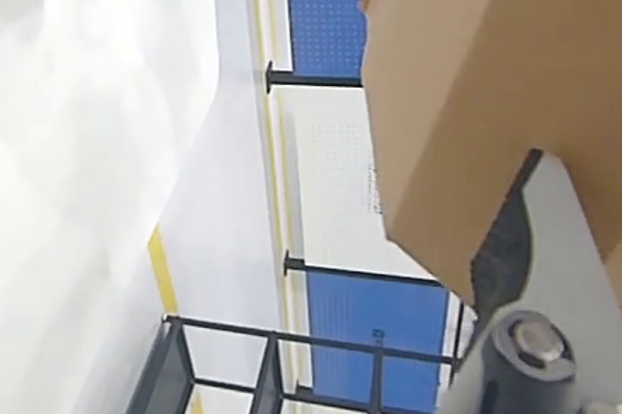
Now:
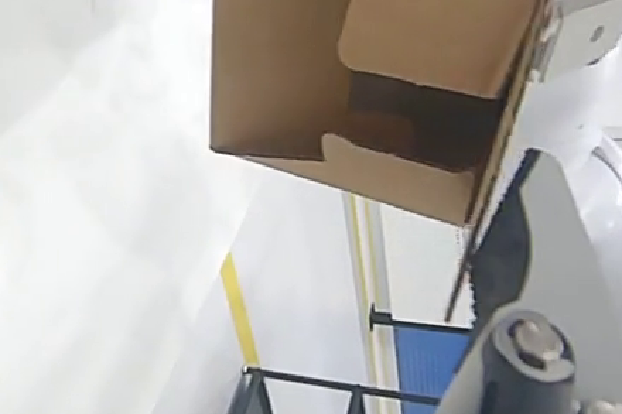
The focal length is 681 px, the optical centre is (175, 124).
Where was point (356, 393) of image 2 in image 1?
[272, 338]
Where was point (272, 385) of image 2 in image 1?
[190, 332]
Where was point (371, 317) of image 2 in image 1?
[285, 263]
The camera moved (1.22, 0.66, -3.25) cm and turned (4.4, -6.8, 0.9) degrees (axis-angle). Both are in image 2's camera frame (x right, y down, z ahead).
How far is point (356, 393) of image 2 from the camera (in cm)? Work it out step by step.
Same point in image 1: (272, 338)
Lens distortion: small
Without the rotation = (272, 338) rotated by (-4.4, 6.8, -0.9) degrees = (364, 401)
Shift in x = 364 - 356 = 8 px, too small to triangulate
Depth ≈ 216.3 cm
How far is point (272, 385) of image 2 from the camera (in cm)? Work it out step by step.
Same point in image 1: (190, 332)
Lens distortion: small
Without the rotation = (190, 332) rotated by (-4.4, 6.8, -0.9) degrees = (277, 392)
Shift in y = 392 - 385 = 7 px, too small to triangulate
Depth ≈ 246.5 cm
